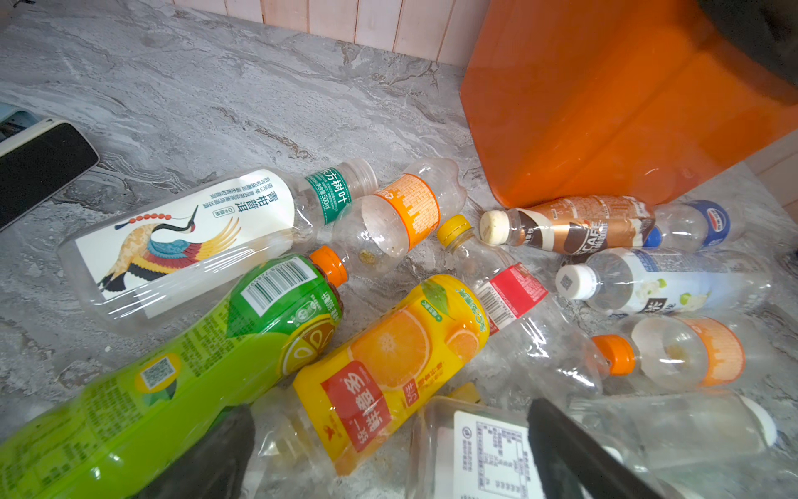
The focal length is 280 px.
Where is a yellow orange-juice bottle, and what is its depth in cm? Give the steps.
Pixel: (325, 421)
Endpoints: (332, 352), (391, 434)
Apparent span = √((391 - 332)² + (434 - 352)²) = 101 px
True span ≈ 5.5 cm
Depth = focal length · true span / apparent span = 280 · 5.5 / 101 = 15.2 cm
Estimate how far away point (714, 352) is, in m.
0.220
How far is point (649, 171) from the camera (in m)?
0.271
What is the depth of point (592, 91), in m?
0.213
